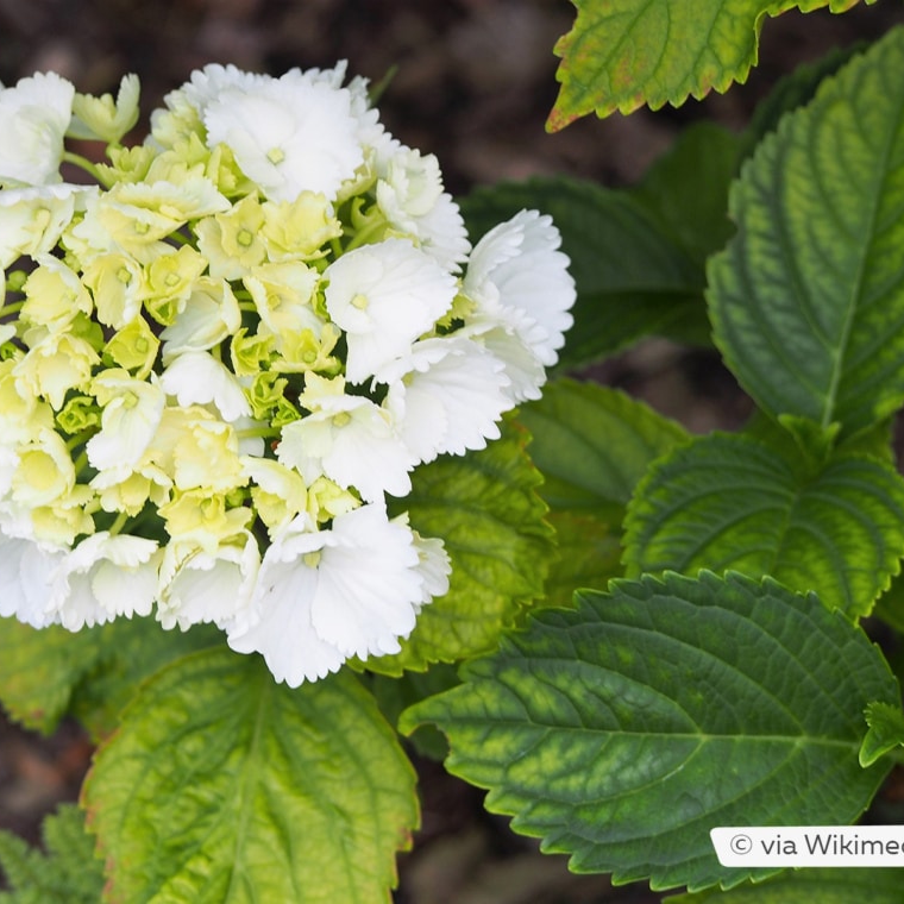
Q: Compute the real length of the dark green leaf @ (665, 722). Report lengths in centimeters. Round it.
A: Somewhere around 10 cm.
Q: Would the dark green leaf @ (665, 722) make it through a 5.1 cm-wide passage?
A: No.
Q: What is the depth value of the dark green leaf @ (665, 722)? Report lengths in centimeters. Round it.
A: Maybe 42 cm.
